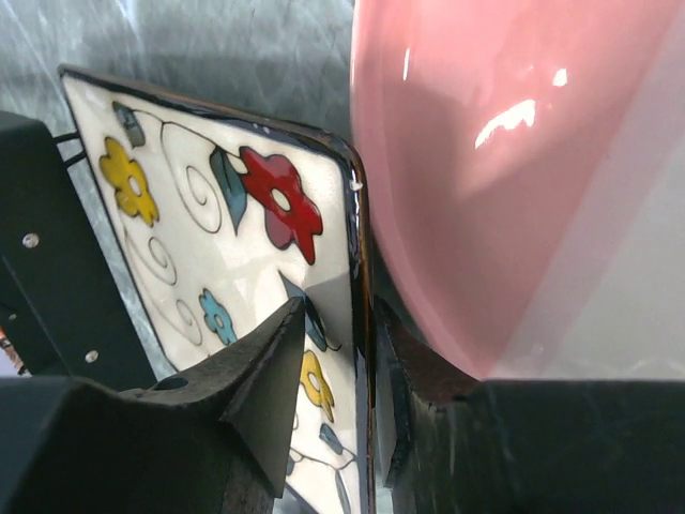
What's the distance from my viewpoint to point x=232, y=81? Give it in millimeters. Roughly is fine. Say it as you would aloud.
=> one hundred fifty-two millimetres
The flower-painted cream square plate at x=214, y=236 to the glossy pink plate at x=482, y=161, how far? Give it in millimeters. Roughly is fine. Say it as you would aloud.
=> one hundred nineteen millimetres
how far is point x=232, y=81 from point x=172, y=160 in real life
Give it in millimeters. Roughly is fine. Say it as you would aloud.
=> forty-two millimetres
I need to know: is the flower-painted cream square plate at x=214, y=236 over 90 millimetres from the camera? Reply YES or NO.
=> YES
How much farther off is point x=340, y=244 than the glossy pink plate at x=482, y=161? Give it in millimeters. Roughly is fine. Say it as you would aloud.
=> twenty-three millimetres
From the viewpoint of this shot, is point x=172, y=160 under 87 millimetres away? Reply YES or NO.
=> NO
Is point x=93, y=374 out past 500 millimetres from the camera? Reply YES or NO.
=> NO
When you look at this picture and think about how far things are from the camera, which would you say is nearer, point x=508, y=465 or point x=117, y=228?
=> point x=508, y=465
